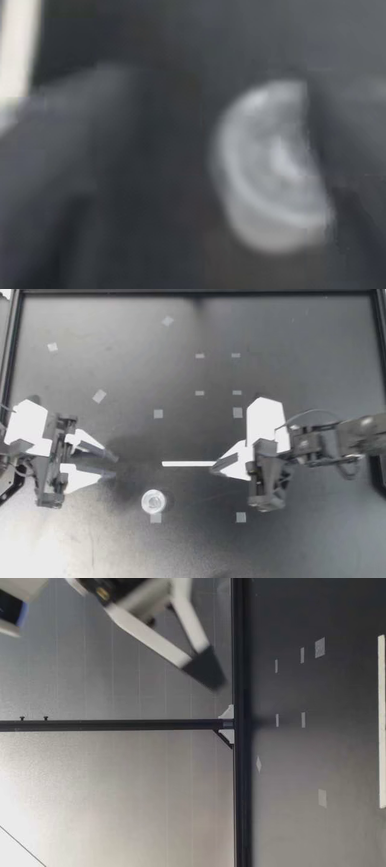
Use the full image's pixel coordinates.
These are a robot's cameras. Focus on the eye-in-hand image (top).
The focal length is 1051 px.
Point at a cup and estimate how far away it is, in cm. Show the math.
Position in the image: (271, 165)
Edges: (251, 88), (283, 252)
Apparent size = √((283 - 251)² + (252 - 88)²) = 167 px
Real size ≈ 4.5 cm
Depth = focal length × real size / apparent size = 1051 × 4.5 / 167 = 28.3 cm
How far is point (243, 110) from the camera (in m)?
0.284
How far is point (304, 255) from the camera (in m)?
0.284
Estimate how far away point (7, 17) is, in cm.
30.5
